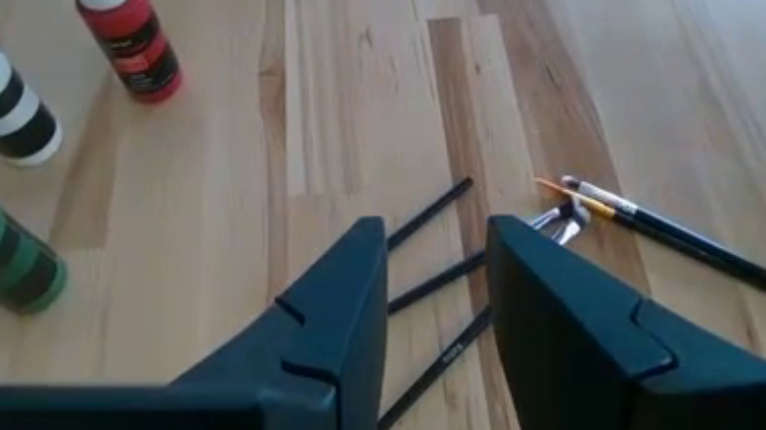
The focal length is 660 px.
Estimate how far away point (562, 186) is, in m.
0.345
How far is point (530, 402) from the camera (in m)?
0.083
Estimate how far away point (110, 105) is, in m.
0.379
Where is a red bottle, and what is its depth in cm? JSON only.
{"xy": [114, 5], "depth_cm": 31.5}
